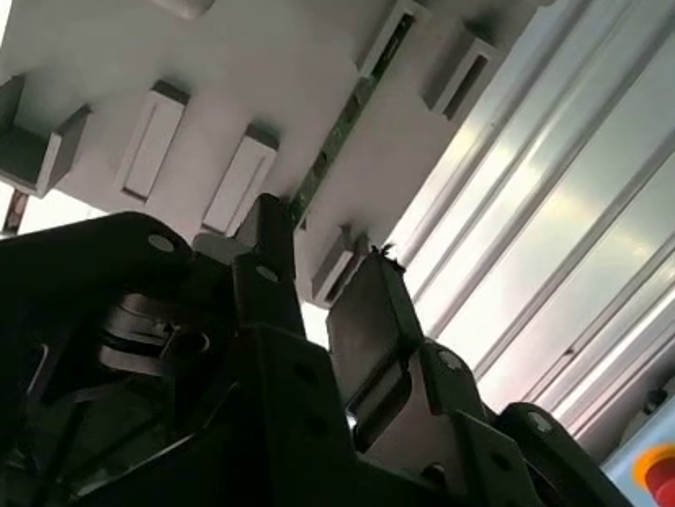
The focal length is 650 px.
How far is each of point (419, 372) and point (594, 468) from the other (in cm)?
3.4

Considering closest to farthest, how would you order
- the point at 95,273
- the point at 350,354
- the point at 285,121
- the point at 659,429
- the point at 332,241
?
the point at 95,273
the point at 350,354
the point at 285,121
the point at 332,241
the point at 659,429

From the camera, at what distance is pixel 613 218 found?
34.9 centimetres

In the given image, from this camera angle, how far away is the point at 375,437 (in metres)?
0.121

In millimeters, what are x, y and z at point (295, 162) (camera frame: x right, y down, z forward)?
(-21, -44, 320)

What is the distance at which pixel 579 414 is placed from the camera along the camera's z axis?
413mm

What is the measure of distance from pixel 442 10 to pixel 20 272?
24.9cm

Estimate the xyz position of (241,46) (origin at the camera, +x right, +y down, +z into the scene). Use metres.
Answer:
(-0.044, -0.093, 0.294)

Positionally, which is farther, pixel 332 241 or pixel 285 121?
pixel 332 241

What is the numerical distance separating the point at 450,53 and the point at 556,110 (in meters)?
0.063

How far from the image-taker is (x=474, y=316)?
1.233 feet

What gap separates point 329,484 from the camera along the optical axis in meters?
0.073

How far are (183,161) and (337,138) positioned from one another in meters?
0.076

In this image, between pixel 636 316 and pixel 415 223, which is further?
pixel 636 316

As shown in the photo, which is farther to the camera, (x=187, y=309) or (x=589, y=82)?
(x=589, y=82)

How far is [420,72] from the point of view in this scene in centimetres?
30.3

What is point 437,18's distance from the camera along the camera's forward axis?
0.292 meters

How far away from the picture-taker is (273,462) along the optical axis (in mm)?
71

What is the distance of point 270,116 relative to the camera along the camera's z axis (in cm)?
30.9

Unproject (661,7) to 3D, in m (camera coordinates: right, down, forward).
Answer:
(0.141, -0.107, 0.302)

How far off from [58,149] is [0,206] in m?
0.086

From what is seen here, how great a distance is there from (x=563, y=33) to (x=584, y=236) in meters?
0.106

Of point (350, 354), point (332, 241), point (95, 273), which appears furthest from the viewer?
point (332, 241)
